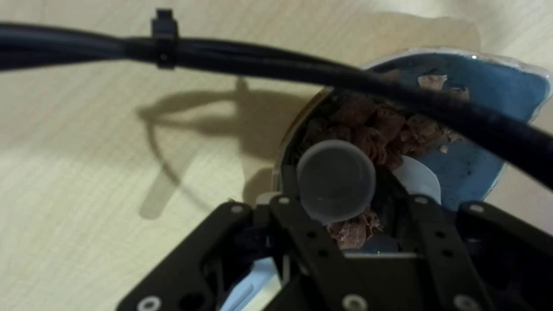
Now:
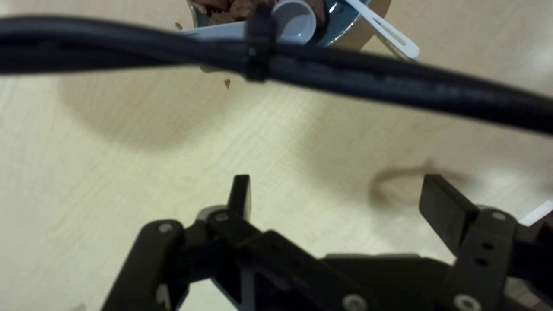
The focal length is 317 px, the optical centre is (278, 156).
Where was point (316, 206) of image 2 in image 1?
out of view
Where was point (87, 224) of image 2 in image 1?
out of view
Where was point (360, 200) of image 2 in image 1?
out of view
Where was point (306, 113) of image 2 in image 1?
hidden
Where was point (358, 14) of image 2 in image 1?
hidden
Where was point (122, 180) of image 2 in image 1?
out of view
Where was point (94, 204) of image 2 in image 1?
out of view
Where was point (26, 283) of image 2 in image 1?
out of view
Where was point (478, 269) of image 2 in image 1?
on the gripper
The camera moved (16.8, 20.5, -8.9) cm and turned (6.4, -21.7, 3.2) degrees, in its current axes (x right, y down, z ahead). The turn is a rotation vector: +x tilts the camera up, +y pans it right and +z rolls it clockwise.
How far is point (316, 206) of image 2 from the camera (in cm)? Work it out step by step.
In image 1: out of view, so can't triangulate
Estimated depth ≈ 41.5 cm
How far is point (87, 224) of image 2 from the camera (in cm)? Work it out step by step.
In image 1: out of view, so can't triangulate
Estimated depth ≈ 47.8 cm
